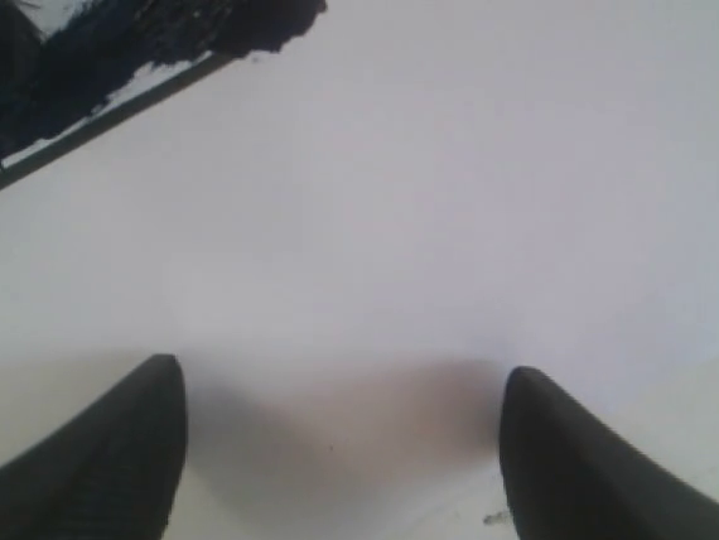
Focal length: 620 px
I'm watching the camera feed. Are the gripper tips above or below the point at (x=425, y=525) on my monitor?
Above
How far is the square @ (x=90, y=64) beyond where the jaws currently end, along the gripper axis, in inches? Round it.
Approximately 1in
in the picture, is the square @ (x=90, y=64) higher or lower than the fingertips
Higher
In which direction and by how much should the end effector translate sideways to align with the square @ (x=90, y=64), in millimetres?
49mm to the left
